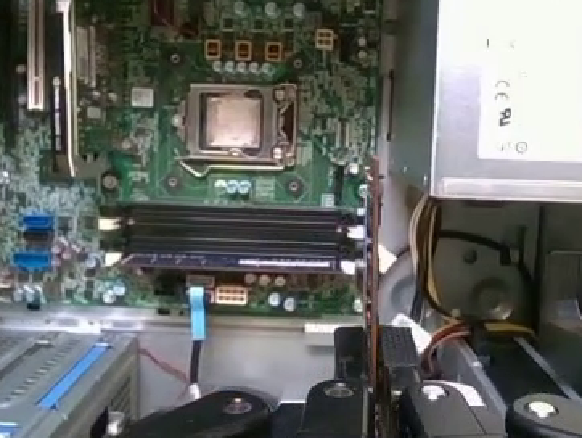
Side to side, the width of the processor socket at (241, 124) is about 0.048 metres.
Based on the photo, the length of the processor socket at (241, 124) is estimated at 0.070 metres.
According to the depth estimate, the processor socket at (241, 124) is 0.387 metres from the camera.
